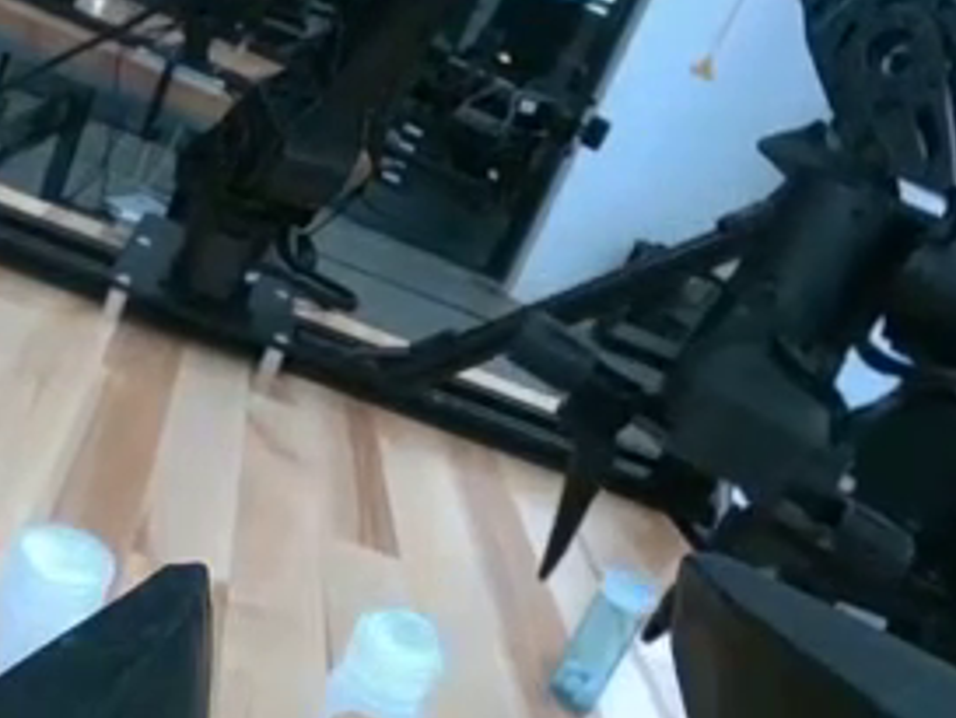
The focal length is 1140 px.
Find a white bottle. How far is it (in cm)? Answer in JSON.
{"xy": [390, 663], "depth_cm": 36.3}
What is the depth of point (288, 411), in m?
0.691
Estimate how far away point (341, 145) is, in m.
0.684
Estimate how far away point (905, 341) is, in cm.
42.0
